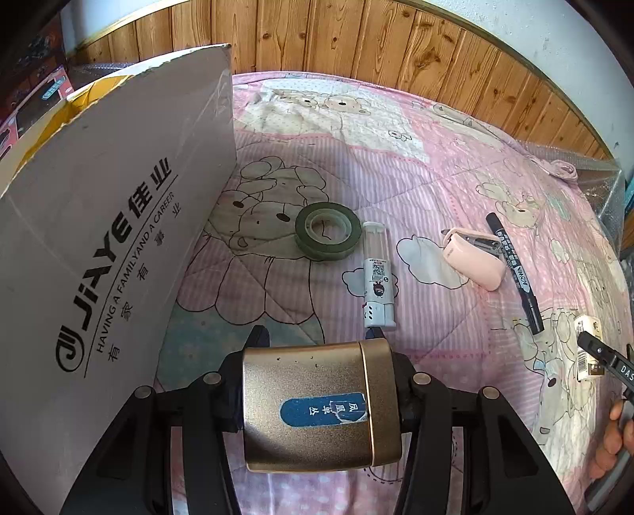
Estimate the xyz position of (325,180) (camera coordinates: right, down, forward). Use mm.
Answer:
(7, -79, 209)

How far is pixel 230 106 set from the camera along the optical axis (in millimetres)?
150

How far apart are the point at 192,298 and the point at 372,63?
475 mm

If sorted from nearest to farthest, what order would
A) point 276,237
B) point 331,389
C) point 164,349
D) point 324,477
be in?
point 331,389, point 324,477, point 164,349, point 276,237

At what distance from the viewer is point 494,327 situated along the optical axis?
150 mm

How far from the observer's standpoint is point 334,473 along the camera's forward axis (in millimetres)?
96

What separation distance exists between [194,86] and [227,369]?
0.479ft

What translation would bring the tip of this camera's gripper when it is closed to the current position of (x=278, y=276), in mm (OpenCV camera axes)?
(-24, -30, 25)

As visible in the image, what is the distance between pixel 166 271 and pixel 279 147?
17.6cm

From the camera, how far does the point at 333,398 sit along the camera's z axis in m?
0.069

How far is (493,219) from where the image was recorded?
0.205 metres

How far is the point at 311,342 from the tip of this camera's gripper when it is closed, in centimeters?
1.0

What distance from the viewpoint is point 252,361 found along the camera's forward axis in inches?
3.01

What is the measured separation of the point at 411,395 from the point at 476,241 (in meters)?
0.153

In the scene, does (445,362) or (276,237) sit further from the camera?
(276,237)

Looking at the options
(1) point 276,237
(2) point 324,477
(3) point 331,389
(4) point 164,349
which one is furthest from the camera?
(1) point 276,237

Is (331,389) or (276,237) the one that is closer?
(331,389)

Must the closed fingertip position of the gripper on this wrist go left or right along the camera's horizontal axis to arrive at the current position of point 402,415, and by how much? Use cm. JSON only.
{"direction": "right", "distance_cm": 2.9}

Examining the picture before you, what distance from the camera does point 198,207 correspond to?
0.149 meters

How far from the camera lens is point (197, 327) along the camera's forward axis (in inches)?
5.19

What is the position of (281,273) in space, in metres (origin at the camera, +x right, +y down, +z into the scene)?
(-0.023, 0.003, 0.157)

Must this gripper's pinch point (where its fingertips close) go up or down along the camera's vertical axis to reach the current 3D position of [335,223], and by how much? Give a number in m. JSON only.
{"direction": "up", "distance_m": 0.068}

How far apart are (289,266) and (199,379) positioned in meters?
0.099

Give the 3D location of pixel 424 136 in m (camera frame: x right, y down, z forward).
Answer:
(0.157, -0.193, 0.293)

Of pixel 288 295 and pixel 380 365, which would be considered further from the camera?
pixel 288 295

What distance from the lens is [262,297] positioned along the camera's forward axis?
14.7 centimetres

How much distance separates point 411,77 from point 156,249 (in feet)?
1.638
